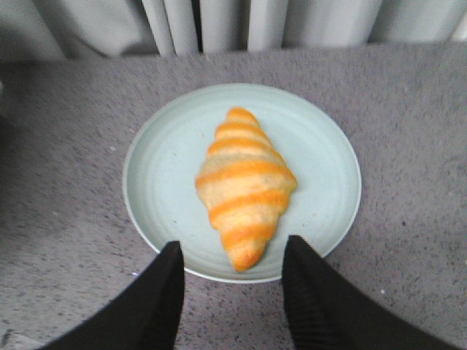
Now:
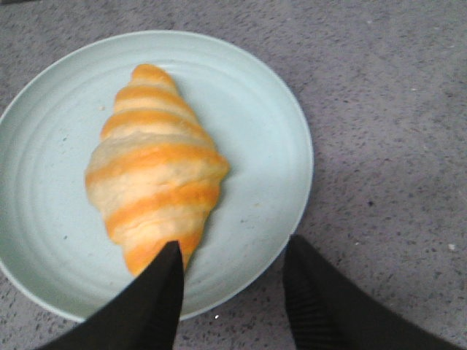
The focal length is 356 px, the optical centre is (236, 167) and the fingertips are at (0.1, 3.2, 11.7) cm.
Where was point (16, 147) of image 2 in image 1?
[143, 156]
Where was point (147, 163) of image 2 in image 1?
[246, 173]
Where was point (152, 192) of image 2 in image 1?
[248, 192]
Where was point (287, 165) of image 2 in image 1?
[339, 189]
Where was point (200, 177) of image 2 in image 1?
[279, 187]
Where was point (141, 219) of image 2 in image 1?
[239, 210]
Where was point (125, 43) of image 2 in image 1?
[221, 91]
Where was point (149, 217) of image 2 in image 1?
[244, 210]
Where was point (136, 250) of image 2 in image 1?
[233, 231]
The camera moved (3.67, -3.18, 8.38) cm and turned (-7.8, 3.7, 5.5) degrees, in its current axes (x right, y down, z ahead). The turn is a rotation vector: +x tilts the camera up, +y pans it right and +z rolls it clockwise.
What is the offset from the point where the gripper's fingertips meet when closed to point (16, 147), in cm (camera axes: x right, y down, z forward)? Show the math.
Match in image 1: (143, 156)
Lens distortion: small
Without the rotation = (143, 156) rotated by (7.8, -3.7, -5.5) degrees = (114, 117)
Disparity in x = 114 - 16 = 98 px
Pixels from centre = 114 - 236 = -122 px
Depth = (focal length * move right - pixels from centre * move ahead) / disparity = (356 * 3.67 - (-122) * 8.38) / 98 = (1306.52 - (-1022.36)) / 98 = 2328.88 / 98 = 23.8 cm
Right of the camera: about -14.5 cm
Down from the camera: about -1.3 cm
Offset = (right, down, depth) - fingertips = (-14.5, -1.3, 23.8) - (0.1, 3.2, 11.7) = (-14.6, -4.5, 12.1) cm
Between the fingers? no
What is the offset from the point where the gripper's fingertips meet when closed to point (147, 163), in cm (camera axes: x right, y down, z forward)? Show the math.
Match in image 1: (246, 173)
Lens distortion: small
Without the rotation = (246, 173) rotated by (7.8, -3.7, -5.5) degrees = (221, 124)
Disparity in x = 221 - 147 = 74 px
Pixels from centre = 221 - 236 = -15 px
Depth = (focal length * move right - pixels from centre * move ahead) / disparity = (356 * 3.67 - (-15) * 8.38) / 74 = (1306.52 - (-125.7)) / 74 = 1432.22 / 74 = 19.4 cm
Right of the camera = (x - centre x) * depth / focal length = (147 - 236) * 19.4 / 356 = -4.8 cm
Down from the camera = (y - centre y) * depth / focal length = (163 - 167) * 19.4 / 356 = -0.2 cm
Offset = (right, down, depth) - fingertips = (-4.8, -0.2, 19.4) - (0.1, 3.2, 11.7) = (-4.9, -3.4, 7.7) cm
Between the fingers? no
